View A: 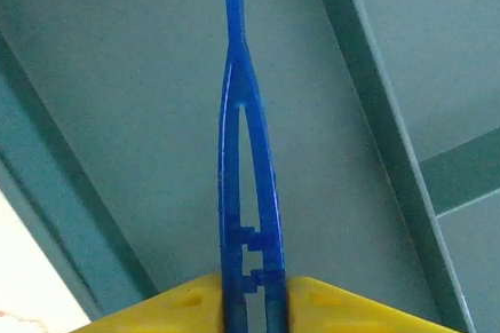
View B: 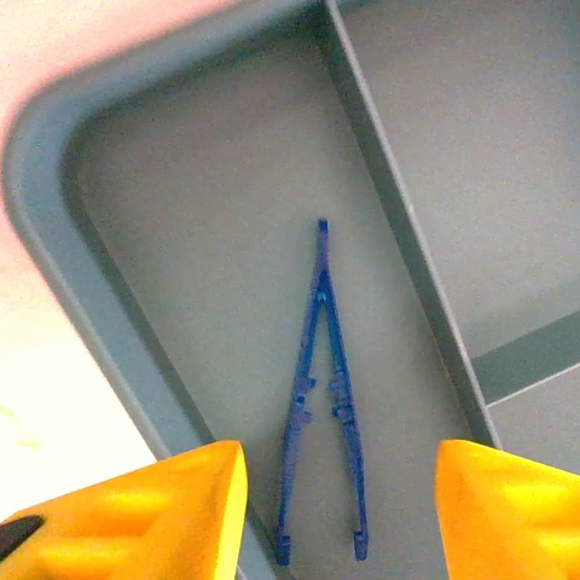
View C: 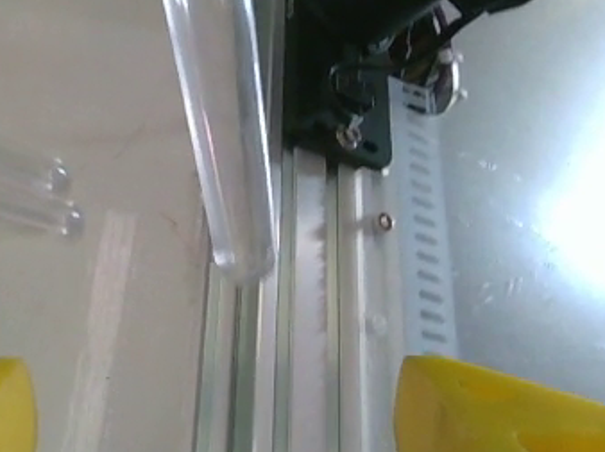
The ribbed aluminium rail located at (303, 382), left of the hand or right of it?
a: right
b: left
a

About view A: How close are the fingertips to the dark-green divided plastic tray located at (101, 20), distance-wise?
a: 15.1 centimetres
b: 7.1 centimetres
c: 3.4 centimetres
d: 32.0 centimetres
b

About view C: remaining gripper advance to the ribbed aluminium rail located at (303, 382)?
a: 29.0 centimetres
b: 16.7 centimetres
b

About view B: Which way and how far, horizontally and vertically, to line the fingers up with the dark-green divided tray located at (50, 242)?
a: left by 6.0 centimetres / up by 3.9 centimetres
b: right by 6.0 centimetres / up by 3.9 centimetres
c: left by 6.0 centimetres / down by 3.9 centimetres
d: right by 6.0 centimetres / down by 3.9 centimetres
a

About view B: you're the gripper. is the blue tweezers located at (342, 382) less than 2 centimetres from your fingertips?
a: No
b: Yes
a

